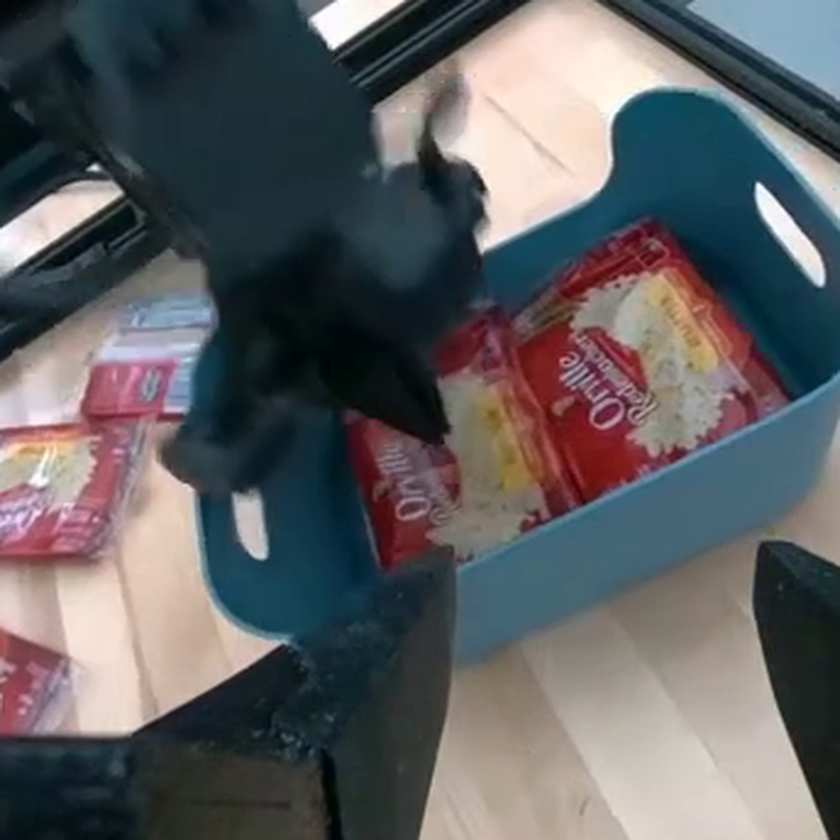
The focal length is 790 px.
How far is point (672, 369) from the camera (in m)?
0.364
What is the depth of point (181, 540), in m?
0.476
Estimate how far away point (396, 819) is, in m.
0.077
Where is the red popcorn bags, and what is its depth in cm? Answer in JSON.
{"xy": [572, 384], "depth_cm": 38.3}
